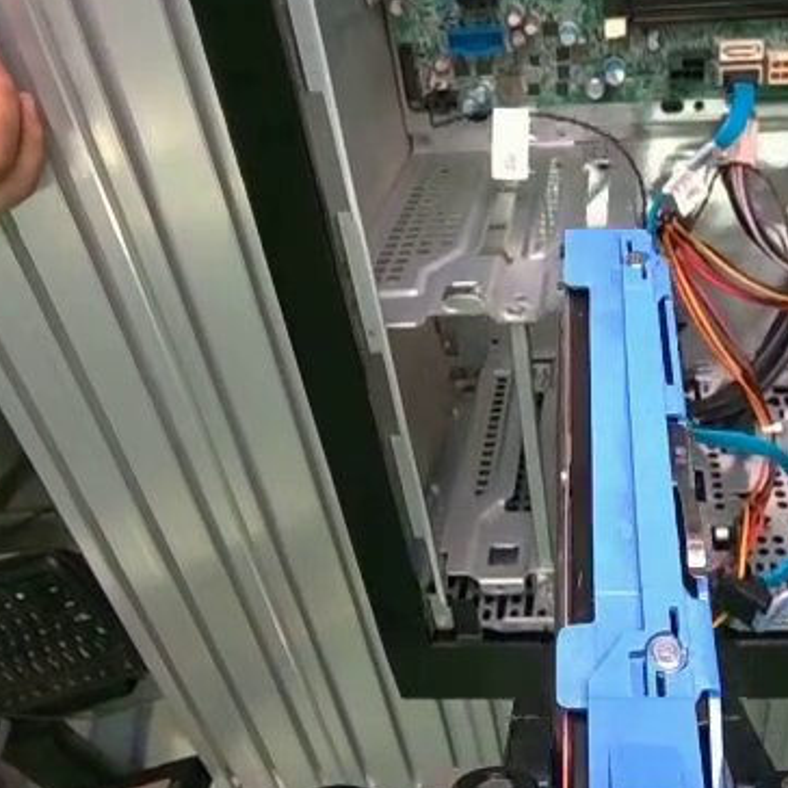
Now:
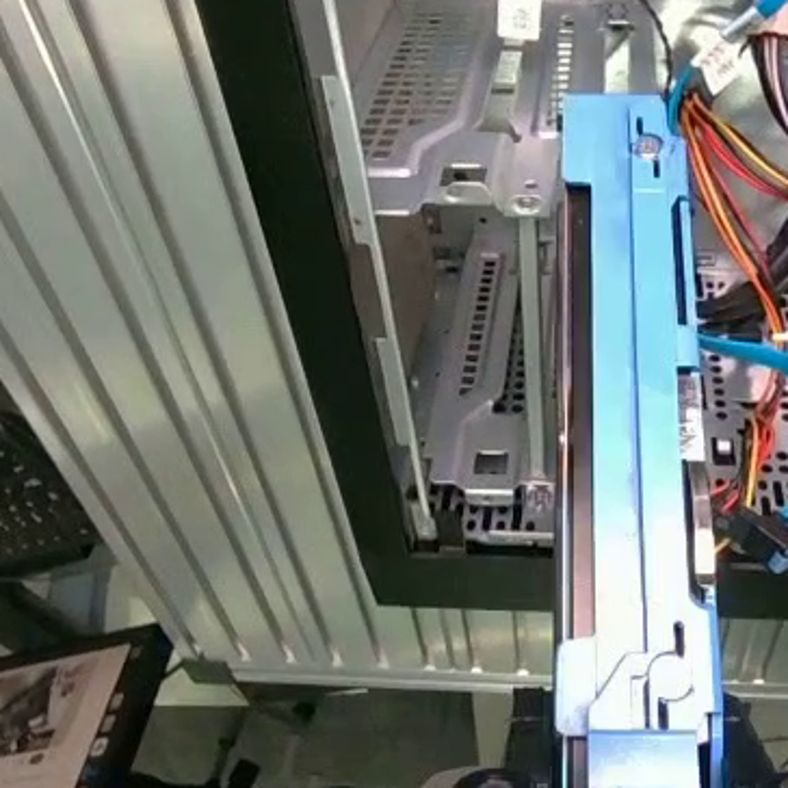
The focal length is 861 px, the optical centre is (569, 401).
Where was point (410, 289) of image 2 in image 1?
[428, 403]
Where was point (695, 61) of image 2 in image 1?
[666, 188]
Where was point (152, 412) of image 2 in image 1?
[199, 544]
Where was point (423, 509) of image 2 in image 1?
[440, 600]
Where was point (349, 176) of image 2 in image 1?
[362, 294]
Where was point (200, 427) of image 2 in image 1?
[242, 554]
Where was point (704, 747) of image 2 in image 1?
moved
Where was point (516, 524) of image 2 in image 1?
[528, 612]
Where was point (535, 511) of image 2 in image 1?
[547, 599]
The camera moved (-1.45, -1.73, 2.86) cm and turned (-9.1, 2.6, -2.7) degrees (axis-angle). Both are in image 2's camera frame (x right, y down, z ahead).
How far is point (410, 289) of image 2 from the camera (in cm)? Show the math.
In image 1: (428, 403)
Lens distortion: small
Without the rotation = (428, 403) rotated by (9.1, -2.6, 2.7) degrees = (389, 257)
Shift in y = 257 − 289 = -32 px
Pixels from centre = 257 − 401 = -144 px
Depth = (focal length × move down − pixels from centre × move ahead) / shift = (861 × (-1.73) − (-144) × 2.86) / (-32) = (-1489.53 − (-411.84)) / (-32) = -1077.69 / (-32) = 33.7 cm
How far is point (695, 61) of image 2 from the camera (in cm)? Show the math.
In image 1: (666, 188)
Lens distortion: small
Without the rotation = (666, 188) rotated by (9.1, -2.6, 2.7) degrees = (644, 41)
Shift in x = 644 − 695 = -51 px
Pixels from centre = 644 − 569 = 75 px
Depth = (focal length × move right − pixels from centre × move ahead) / shift = (861 × (-1.45) − 75 × 2.86) / (-51) = (-1248.45 − 214.5) / (-51) = -1462.95 / (-51) = 28.7 cm
